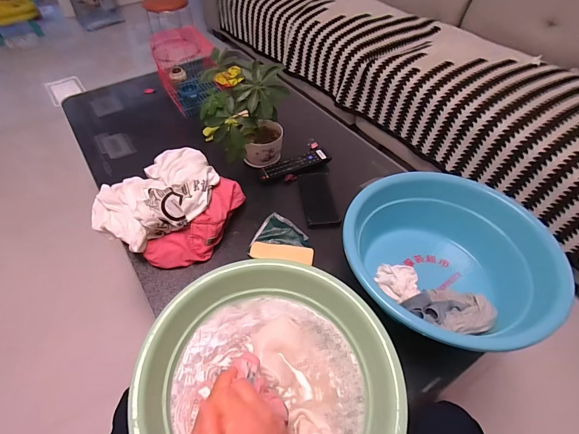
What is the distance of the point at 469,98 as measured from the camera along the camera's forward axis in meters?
1.196

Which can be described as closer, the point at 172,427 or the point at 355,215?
the point at 172,427

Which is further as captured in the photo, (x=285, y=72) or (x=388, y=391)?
(x=285, y=72)

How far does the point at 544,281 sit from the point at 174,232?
2.177ft

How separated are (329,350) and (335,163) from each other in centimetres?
55.0

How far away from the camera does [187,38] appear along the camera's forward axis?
1964 mm

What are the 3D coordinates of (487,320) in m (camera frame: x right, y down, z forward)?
(0.324, 0.172, 0.579)

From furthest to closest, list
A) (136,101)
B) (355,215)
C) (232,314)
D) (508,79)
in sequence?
(508,79)
(136,101)
(355,215)
(232,314)

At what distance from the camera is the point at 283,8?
173.0 centimetres

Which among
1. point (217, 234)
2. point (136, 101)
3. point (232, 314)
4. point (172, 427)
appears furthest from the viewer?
point (136, 101)

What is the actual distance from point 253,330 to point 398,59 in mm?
1285

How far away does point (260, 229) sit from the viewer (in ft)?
2.397

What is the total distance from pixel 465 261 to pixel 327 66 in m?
1.207

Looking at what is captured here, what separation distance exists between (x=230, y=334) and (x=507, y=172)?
3.439 feet

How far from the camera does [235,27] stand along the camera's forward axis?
2.047 metres

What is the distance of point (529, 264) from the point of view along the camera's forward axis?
2.028 ft

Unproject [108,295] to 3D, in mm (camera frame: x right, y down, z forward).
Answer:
(-958, 414, 1673)

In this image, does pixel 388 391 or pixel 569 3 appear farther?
pixel 569 3

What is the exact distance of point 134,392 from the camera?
1.378 feet

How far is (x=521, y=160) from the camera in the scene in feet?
3.560

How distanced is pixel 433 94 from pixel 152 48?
1.701m

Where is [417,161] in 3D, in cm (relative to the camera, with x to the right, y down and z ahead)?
(51.1, -22.5, 139.8)

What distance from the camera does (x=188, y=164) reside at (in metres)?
0.724
